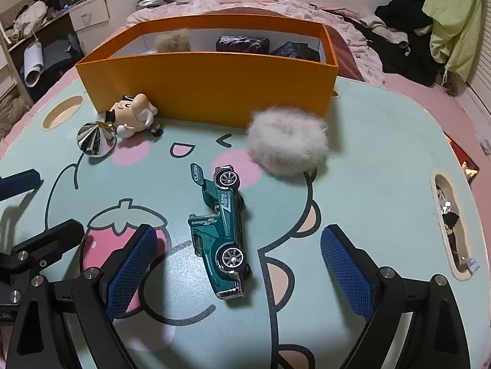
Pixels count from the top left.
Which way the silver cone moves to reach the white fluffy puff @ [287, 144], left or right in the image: right.
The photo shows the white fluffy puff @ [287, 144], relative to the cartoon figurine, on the right.
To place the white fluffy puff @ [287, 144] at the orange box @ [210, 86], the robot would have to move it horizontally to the left in the image.
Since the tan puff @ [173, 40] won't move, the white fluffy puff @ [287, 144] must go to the left in the image to meet it.
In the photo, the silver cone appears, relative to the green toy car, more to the left.
